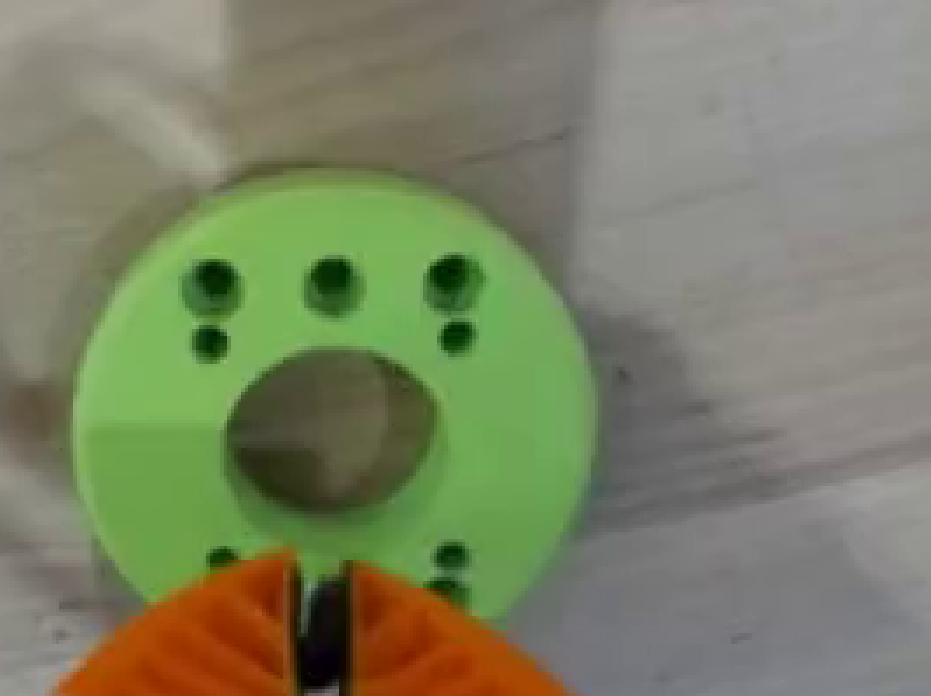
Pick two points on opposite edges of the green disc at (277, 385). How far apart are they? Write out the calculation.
Real size ~ 8.5 cm
Edge pixels: (83, 374), (593, 405)
Size in the image = sqrt((593 - 83)**2 + (405 - 374)**2) = 511 px
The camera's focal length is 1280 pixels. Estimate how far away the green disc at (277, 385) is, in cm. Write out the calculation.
Distance from the camera = focal length * real size / size in the image = 1280 * 8.5 / 511 = 21.3 cm
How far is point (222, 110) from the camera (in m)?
0.211
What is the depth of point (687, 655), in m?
0.258
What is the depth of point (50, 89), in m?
0.209
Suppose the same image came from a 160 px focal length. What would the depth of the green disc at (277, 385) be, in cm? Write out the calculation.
Distance from the camera = focal length * real size / size in the image = 160 * 8.5 / 511 = 2.7 cm
